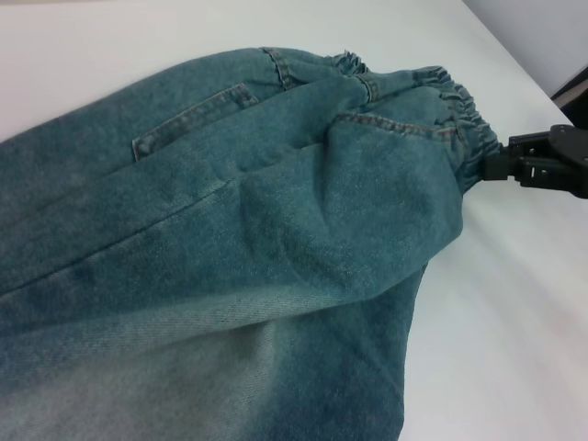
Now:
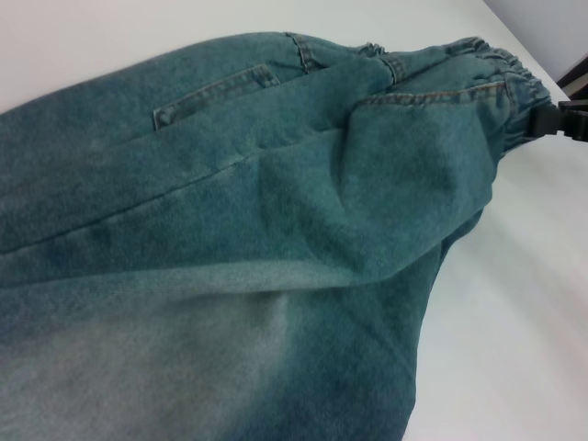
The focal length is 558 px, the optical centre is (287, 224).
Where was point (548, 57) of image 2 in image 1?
[542, 72]
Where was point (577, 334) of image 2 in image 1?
[571, 359]
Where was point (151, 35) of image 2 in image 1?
[139, 67]
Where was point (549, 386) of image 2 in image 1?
[542, 414]
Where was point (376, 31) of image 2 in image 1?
[367, 53]
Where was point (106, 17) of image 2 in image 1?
[93, 51]
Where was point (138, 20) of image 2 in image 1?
[126, 53]
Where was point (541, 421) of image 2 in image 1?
out of view
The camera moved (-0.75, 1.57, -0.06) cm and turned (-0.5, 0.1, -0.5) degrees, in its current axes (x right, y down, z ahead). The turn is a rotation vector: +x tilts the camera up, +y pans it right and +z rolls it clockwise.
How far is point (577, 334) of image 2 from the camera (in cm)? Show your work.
Match in image 1: (571, 359)
Lens distortion: small
Without the rotation = (571, 359) rotated by (0.5, -0.1, 0.5) degrees = (568, 356)
Parallax in y = 356 − 334 = 22 px
Pixels from centre = 356 − 224 = 132 px
Depth = (focal length × move down − pixels from centre × move ahead) ÷ parallax = (558 × 1.57 − 132 × (-0.06)) ÷ 22 = (876.06 − (-7.92)) ÷ 22 = 883.98 ÷ 22 = 40.2 cm
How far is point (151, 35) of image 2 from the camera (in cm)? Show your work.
Match in image 1: (139, 67)
Lens distortion: small
Without the rotation = (139, 67) rotated by (0.5, -0.1, 0.5) degrees = (139, 60)
Parallax in y = 60 − 35 = 25 px
Pixels from centre = 60 − 224 = -164 px
Depth = (focal length × move down − pixels from centre × move ahead) ÷ parallax = (558 × 1.57 − (-164) × (-0.06)) ÷ 25 = (876.06 − 9.84) ÷ 25 = 866.22 ÷ 25 = 34.6 cm
